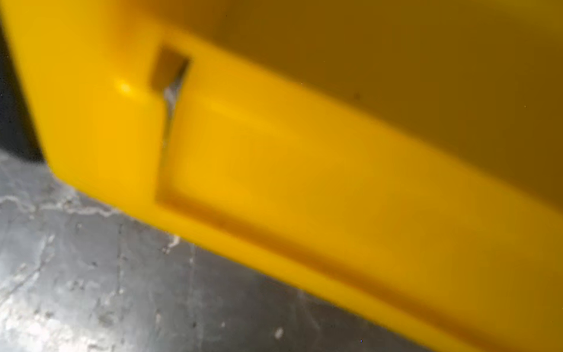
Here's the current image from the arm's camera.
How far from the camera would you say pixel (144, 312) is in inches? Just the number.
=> 3.4
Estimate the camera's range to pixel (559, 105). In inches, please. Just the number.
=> 3.4
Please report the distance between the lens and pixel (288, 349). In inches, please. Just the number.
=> 3.5
